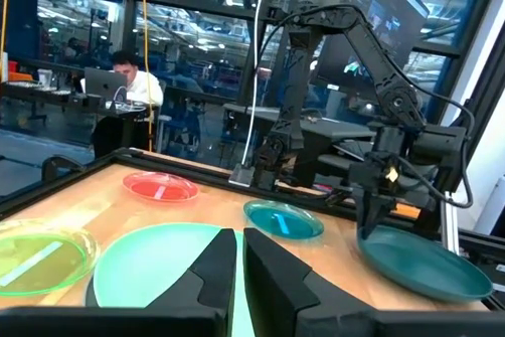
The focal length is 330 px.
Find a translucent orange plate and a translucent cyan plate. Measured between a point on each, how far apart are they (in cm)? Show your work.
Translucent orange plate: at (159, 186), depth ≈ 67.1 cm
Translucent cyan plate: at (287, 221), depth ≈ 62.7 cm
Difference across the image ≈ 26.1 cm
Depth difference = 67.1 - 62.7 = 4.4 cm
Total distance = √(difference across the image² + depth difference²) = √(26.1² + 4.4²) = 26.5 cm
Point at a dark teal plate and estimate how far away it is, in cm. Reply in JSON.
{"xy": [414, 262], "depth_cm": 55.6}
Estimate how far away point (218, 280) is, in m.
0.069
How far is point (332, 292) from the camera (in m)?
0.064
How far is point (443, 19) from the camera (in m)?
2.859
